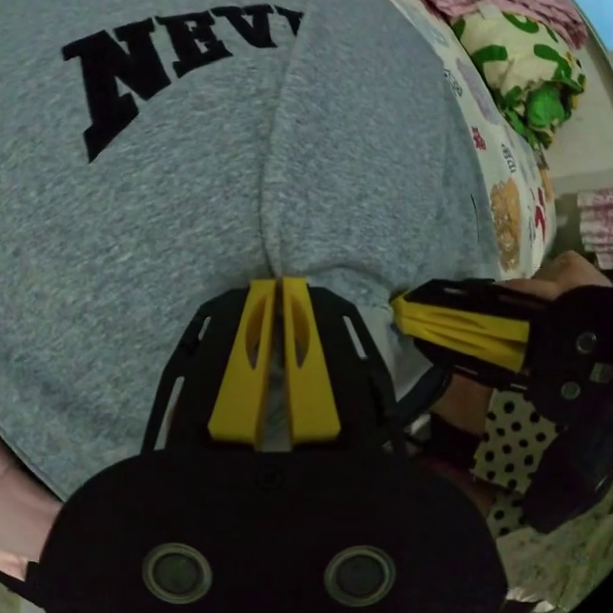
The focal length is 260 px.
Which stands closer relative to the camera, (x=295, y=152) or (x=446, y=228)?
(x=295, y=152)

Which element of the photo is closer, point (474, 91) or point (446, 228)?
point (446, 228)

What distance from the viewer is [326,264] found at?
8.81 inches

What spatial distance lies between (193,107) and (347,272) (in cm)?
20.2

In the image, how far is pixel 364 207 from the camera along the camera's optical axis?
0.791 ft

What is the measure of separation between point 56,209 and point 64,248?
0.032m

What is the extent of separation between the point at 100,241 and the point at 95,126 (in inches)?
3.85

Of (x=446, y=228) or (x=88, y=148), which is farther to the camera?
(x=446, y=228)

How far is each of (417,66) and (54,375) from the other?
24.14 inches

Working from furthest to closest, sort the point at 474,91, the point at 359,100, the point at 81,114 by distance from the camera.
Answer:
the point at 474,91 → the point at 359,100 → the point at 81,114

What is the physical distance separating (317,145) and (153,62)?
0.578ft

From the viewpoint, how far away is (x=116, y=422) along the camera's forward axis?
6.16 inches

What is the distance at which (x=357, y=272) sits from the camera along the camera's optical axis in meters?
0.244

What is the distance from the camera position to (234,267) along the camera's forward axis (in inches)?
7.53

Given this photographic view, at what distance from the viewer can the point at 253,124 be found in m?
0.183

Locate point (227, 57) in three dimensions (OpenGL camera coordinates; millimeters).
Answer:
(-68, 234, -160)

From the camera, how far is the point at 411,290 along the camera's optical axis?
0.911 feet

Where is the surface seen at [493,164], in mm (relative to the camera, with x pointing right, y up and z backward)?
(450, 309, -452)

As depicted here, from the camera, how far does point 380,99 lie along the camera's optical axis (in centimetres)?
24.5

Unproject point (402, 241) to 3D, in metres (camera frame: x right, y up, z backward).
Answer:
(0.108, 0.070, -0.272)

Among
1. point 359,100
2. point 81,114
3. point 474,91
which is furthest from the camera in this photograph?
point 474,91

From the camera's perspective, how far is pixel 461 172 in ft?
1.109

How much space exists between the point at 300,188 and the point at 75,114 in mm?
210
